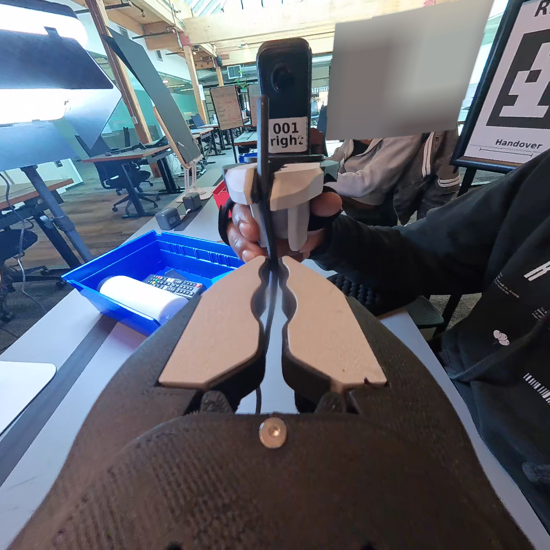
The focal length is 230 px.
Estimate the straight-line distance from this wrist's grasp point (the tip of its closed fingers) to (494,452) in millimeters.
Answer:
319

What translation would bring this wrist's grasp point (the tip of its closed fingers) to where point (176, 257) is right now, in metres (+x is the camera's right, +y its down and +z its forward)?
(-0.249, -0.034, 0.441)

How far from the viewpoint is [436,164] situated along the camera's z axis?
0.886 m

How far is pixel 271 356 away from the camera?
0.372 meters

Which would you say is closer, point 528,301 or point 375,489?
point 375,489

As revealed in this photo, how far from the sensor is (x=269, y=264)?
0.132 meters

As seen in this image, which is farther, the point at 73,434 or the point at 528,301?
the point at 73,434

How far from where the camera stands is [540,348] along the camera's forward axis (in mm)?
241

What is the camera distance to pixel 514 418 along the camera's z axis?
0.781 ft

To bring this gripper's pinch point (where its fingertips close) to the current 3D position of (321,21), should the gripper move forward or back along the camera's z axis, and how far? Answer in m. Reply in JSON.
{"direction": "forward", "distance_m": 4.589}

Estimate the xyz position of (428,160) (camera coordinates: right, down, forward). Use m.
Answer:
(0.579, -0.433, 0.872)

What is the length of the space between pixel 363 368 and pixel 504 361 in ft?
1.018

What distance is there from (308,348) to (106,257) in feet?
1.889

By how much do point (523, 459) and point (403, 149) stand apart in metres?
0.968

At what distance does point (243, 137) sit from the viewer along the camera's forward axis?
9.590 ft

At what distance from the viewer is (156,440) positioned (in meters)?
0.048

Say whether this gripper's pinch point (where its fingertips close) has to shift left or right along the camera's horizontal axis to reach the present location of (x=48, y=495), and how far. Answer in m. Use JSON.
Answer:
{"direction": "left", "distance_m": 0.043}

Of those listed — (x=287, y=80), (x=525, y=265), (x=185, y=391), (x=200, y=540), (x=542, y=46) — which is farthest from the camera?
(x=542, y=46)

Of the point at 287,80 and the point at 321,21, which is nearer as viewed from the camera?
the point at 287,80

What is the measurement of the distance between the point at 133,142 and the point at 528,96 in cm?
583.1

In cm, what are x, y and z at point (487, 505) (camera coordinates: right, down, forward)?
(4.0, 4.4, 4.4)

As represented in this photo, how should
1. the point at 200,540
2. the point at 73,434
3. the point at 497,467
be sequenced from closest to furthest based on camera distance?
1. the point at 200,540
2. the point at 497,467
3. the point at 73,434

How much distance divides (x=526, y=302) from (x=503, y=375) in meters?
0.087

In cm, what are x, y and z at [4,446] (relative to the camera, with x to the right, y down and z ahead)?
(-35.4, 22.5, 30.2)

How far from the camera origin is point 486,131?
54.0 cm

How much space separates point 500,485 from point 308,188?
0.341m

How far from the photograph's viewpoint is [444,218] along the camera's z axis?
0.354 metres
